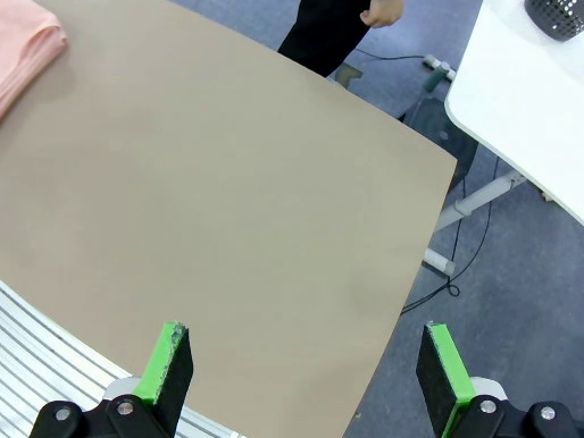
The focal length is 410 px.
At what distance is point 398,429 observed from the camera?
4.541 ft

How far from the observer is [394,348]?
1470mm

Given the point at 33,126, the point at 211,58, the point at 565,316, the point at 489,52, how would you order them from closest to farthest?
1. the point at 33,126
2. the point at 211,58
3. the point at 489,52
4. the point at 565,316

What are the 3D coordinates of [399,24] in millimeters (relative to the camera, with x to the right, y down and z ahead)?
(574, -1042, 1986)

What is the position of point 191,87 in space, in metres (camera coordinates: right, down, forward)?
(-0.174, -0.227, 0.675)

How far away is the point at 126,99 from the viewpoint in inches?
25.42

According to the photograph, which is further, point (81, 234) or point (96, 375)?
point (96, 375)

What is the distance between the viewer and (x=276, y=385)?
22.12 inches

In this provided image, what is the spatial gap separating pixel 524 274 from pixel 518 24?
3.787 feet

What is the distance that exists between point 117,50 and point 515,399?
74.14 inches

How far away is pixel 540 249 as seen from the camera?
67.77 inches

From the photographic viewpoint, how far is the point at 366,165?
27.27 inches

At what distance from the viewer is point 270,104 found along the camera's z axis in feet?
2.27

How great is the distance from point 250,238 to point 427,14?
6.738 feet

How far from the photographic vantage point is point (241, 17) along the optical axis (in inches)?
71.22

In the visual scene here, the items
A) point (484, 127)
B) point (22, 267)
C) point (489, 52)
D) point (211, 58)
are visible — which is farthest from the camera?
point (489, 52)

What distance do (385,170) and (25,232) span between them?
60.6cm

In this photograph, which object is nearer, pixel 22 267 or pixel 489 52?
pixel 22 267

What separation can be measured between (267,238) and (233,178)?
0.11 metres

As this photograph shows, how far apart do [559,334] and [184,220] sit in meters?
1.83

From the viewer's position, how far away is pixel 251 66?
709 millimetres

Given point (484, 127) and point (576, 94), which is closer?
point (484, 127)

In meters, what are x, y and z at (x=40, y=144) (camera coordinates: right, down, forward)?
(-0.422, -0.125, 0.594)
